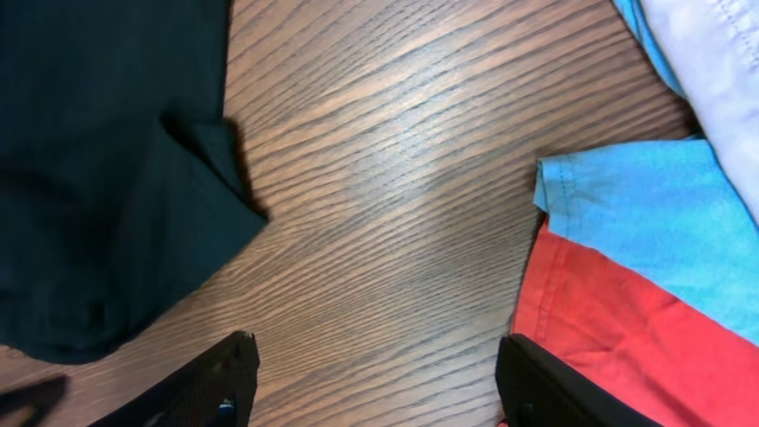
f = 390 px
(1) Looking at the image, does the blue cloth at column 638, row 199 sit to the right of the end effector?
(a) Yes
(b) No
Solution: a
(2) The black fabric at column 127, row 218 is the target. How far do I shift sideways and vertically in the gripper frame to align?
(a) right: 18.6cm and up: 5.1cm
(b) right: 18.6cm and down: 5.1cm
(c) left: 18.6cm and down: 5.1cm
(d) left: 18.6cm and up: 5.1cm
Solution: c
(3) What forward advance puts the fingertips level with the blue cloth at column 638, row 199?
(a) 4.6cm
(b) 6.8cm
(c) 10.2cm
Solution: c
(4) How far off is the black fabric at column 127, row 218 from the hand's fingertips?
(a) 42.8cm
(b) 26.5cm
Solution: b
